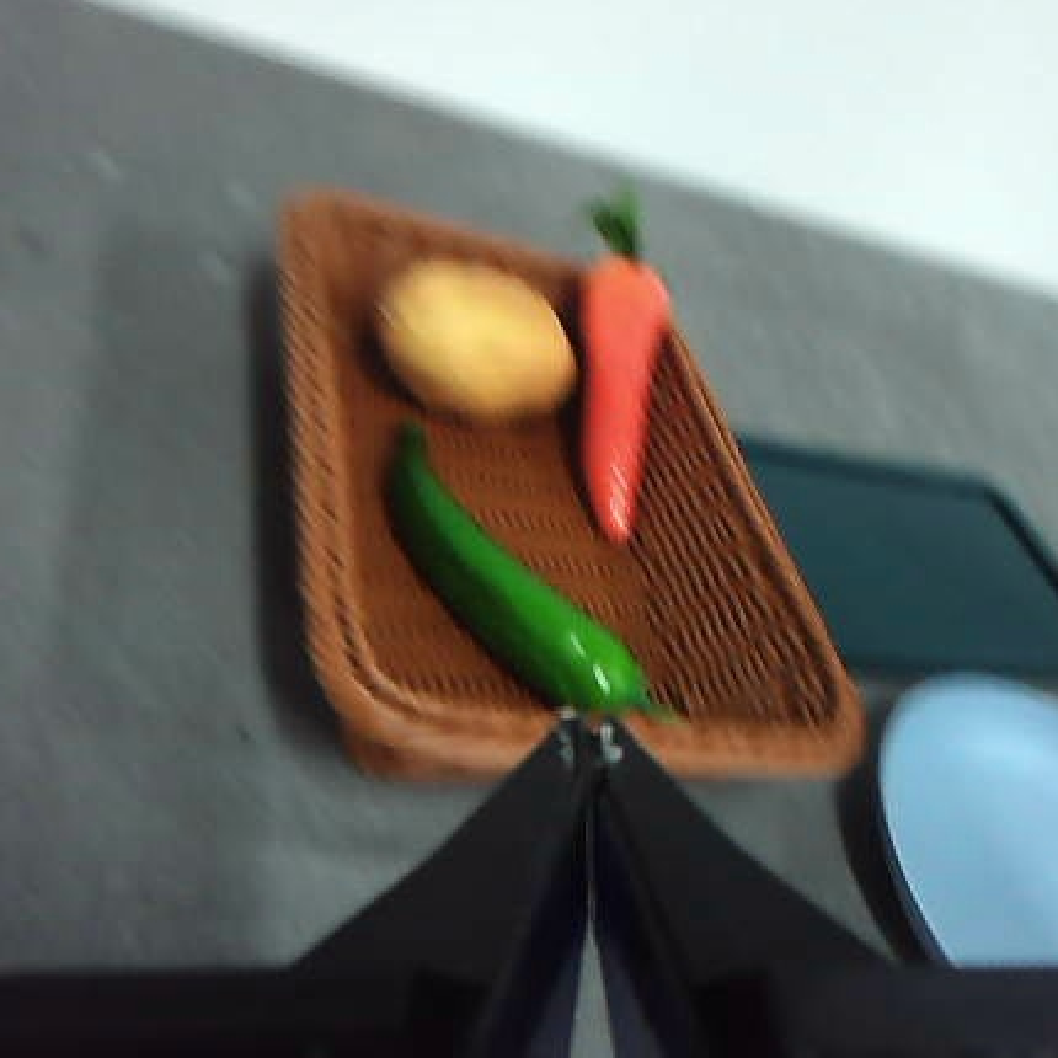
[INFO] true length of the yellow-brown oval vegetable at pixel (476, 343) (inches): 4
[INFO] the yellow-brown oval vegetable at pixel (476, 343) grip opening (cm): 6
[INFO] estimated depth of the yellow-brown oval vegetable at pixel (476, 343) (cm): 45
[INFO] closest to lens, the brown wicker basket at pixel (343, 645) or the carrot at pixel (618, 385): brown wicker basket
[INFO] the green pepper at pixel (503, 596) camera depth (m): 0.38
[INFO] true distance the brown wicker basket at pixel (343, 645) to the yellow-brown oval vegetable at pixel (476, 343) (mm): 181
